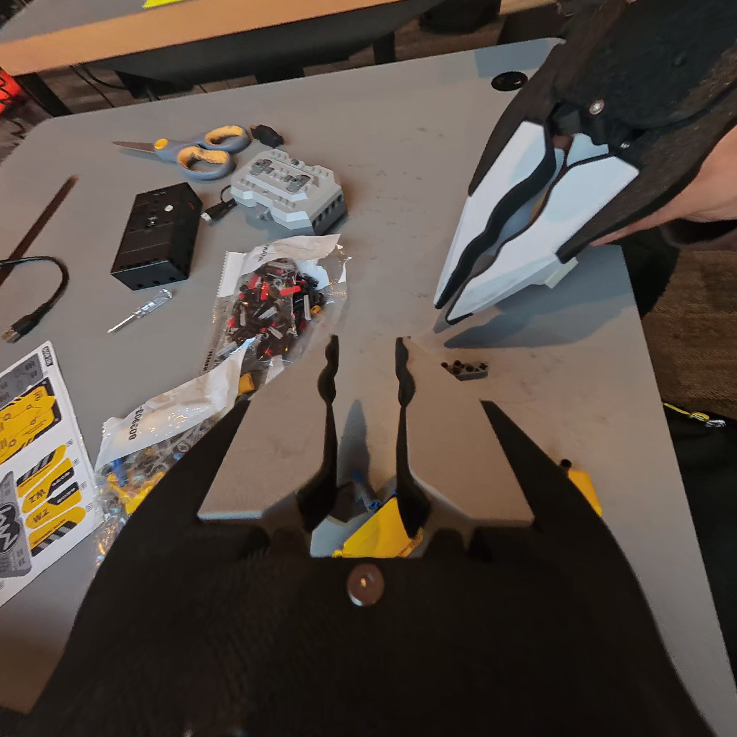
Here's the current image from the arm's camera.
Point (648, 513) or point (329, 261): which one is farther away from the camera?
point (329, 261)
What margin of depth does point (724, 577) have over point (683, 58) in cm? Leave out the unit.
7.9
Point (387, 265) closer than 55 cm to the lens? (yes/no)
yes
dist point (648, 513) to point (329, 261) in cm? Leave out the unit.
24.5
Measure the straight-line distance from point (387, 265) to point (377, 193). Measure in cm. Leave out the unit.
8.8
